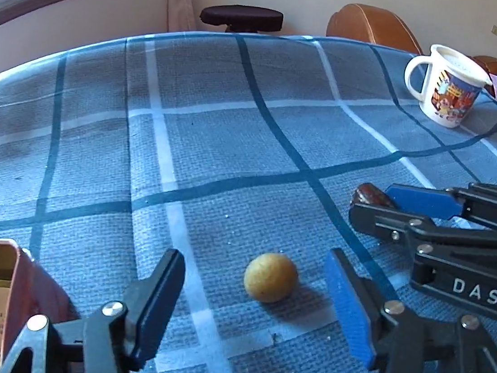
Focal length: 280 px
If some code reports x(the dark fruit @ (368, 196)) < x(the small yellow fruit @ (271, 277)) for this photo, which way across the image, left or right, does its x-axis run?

left

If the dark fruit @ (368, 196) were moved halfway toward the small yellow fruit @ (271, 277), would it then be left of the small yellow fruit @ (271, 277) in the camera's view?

no

